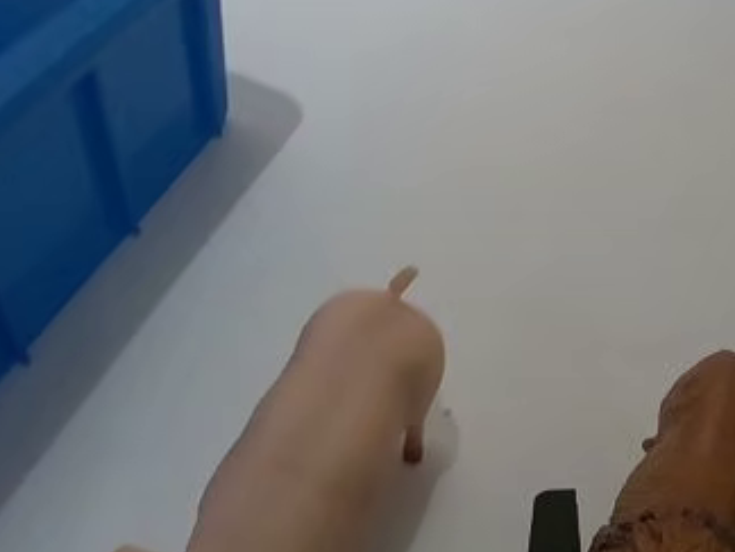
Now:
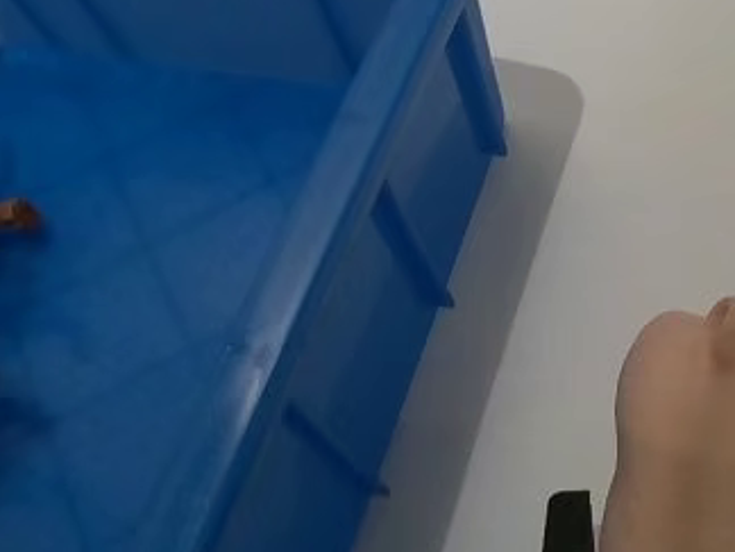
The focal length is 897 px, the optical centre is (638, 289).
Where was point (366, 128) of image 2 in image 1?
[89, 20]
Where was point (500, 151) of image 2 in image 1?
[216, 133]
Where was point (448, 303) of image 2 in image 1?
[135, 234]
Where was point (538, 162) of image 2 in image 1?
[248, 152]
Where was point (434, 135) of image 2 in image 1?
[153, 80]
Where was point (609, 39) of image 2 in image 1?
[334, 79]
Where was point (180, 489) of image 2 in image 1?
out of view
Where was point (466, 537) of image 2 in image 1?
[100, 414]
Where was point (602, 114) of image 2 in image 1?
[314, 129]
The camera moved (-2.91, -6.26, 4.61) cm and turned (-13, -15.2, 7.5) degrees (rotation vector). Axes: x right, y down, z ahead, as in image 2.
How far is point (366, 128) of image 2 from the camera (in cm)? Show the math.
Same point in image 1: (89, 20)
Lens distortion: small
Corrected for the turn = (89, 20) rotated by (13, 15.2, -7.5) degrees = (305, -113)
Shift in y = -113 - 128 = -241 px
Pixels from centre = -113 - 289 = -402 px
Depth = (focal length * move down - pixels from centre * move ahead) / shift = (897 * (-6.26) - (-402) * 4.61) / (-241) = (-5615.22 - (-1853.22)) / (-241) = -3762 / (-241) = 15.6 cm
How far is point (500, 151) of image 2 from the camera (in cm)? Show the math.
Same point in image 1: (216, 133)
Lens distortion: small
Corrected for the turn = (216, 133) rotated by (13, 15.2, -7.5) degrees = (436, -24)
Shift in y = -24 - 151 = -175 px
Pixels from centre = -24 - 289 = -313 px
Depth = (focal length * move down - pixels from centre * move ahead) / shift = (897 * (-6.26) - (-313) * 4.61) / (-175) = (-5615.22 - (-1442.93)) / (-175) = -4172.29 / (-175) = 23.8 cm
